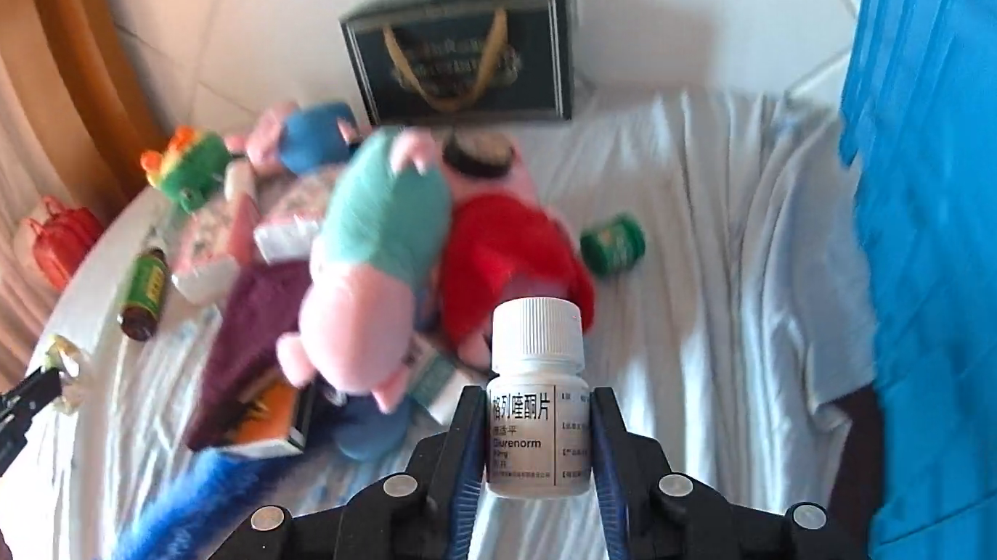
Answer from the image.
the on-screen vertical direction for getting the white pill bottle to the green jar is up
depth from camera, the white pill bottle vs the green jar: closer
